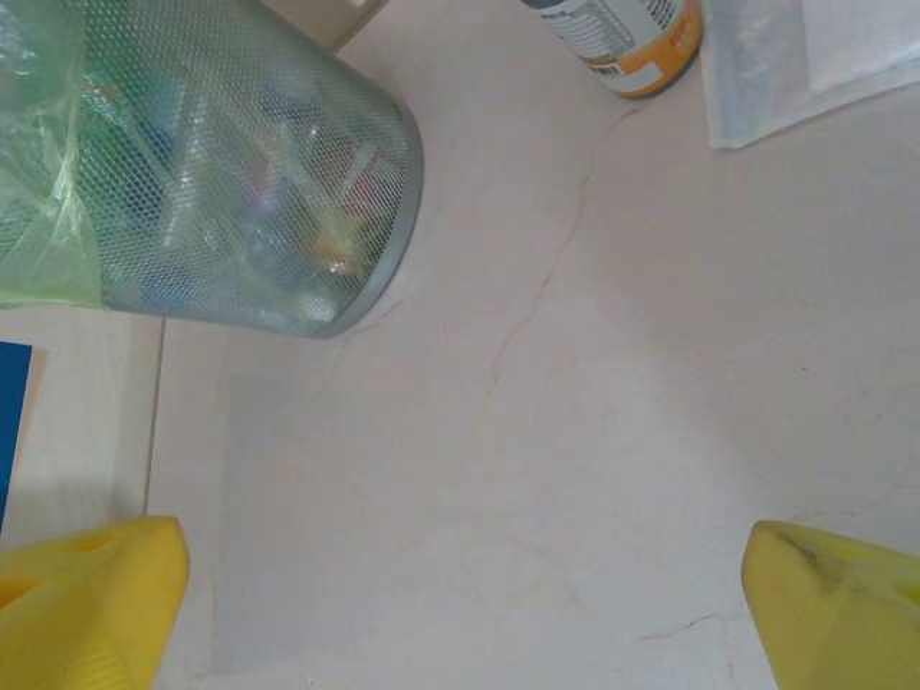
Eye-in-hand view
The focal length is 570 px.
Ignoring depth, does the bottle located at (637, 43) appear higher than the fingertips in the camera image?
yes
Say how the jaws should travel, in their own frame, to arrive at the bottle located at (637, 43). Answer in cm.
right 7.8 centimeters, then up 8.0 centimeters, then forward 21.8 centimeters
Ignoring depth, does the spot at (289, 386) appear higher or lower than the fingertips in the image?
higher
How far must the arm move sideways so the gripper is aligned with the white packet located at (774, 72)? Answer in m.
right 0.135 meters
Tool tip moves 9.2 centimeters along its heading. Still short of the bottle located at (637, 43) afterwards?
yes
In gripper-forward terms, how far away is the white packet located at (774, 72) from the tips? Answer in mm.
204 millimeters
